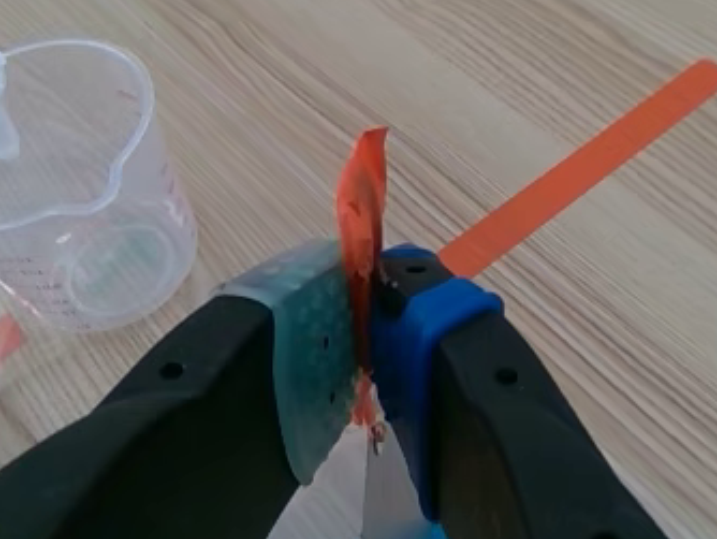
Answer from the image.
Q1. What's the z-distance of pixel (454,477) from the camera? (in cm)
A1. It's 9.5 centimetres away.

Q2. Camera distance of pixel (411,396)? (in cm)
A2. Pixel (411,396) sits about 10.5 centimetres away.

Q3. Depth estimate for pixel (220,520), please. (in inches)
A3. The depth is 3.7 inches.

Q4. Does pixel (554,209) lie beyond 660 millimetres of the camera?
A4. No

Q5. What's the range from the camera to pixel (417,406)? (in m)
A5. 0.104 metres, roughly.

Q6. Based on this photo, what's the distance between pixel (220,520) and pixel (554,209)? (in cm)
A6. My estimate is 27.6 centimetres.

